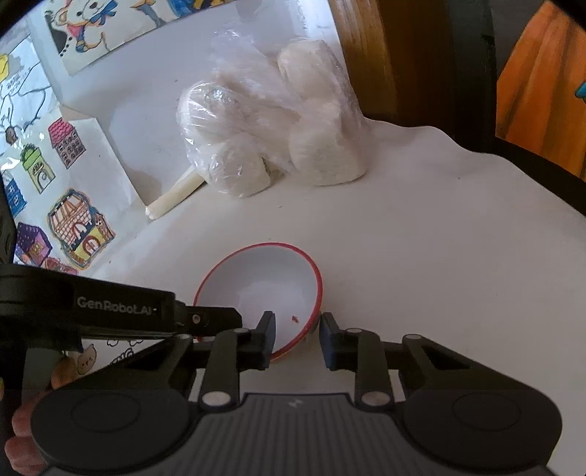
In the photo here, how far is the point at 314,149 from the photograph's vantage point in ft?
0.766

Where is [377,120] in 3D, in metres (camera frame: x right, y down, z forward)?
(0.123, -0.183, 0.345)

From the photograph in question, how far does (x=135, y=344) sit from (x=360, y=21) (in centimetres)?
46.2

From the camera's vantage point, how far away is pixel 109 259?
0.302 m

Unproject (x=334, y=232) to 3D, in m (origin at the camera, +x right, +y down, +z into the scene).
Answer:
(0.036, -0.012, 0.226)

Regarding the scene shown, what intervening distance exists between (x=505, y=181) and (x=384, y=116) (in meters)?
0.212

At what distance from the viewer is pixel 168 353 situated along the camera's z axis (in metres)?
0.072

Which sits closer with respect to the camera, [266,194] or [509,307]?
[509,307]

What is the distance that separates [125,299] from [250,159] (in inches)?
8.59

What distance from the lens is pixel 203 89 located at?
0.709 feet

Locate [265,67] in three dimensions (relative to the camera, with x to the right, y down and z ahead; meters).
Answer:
(-0.024, -0.159, 0.198)

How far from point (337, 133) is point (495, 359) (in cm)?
21.0

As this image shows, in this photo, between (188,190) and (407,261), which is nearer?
(407,261)

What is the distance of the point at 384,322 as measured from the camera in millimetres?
159

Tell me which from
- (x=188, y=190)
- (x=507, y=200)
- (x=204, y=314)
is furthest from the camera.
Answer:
(x=188, y=190)

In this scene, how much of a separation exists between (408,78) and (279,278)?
0.362 metres

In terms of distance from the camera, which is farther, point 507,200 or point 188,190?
point 188,190

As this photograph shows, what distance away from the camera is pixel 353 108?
22.6 cm

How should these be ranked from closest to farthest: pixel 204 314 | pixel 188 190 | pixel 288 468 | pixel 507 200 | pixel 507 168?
1. pixel 288 468
2. pixel 204 314
3. pixel 507 200
4. pixel 507 168
5. pixel 188 190

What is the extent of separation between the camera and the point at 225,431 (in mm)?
41

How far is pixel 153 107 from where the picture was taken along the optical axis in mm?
270

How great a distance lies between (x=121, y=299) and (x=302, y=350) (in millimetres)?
115

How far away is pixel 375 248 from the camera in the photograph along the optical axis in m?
0.201
